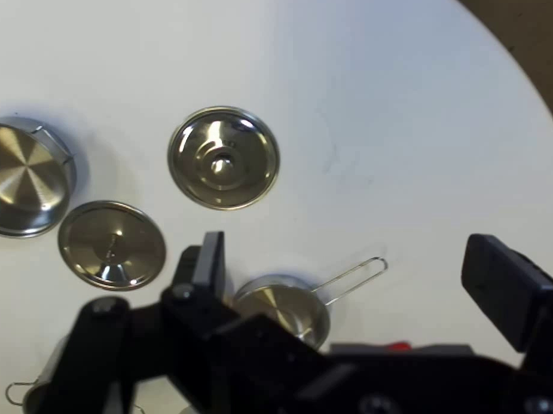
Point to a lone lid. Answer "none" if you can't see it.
x=223, y=159
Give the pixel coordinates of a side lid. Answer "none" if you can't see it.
x=112, y=245
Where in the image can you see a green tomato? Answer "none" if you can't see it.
none
